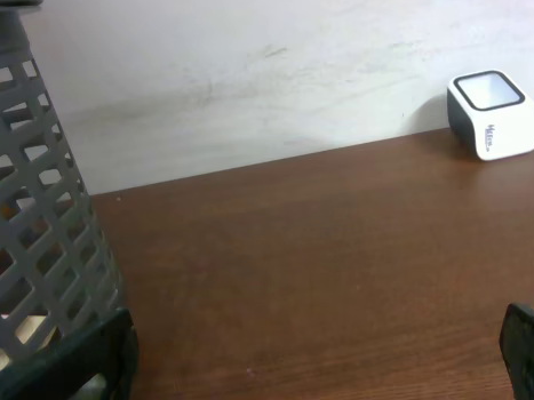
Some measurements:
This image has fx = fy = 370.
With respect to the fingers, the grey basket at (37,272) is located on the left.
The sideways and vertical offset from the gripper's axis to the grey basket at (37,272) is 20cm to the left and 9cm down.
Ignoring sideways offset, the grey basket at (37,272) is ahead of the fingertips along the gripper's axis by 14cm.
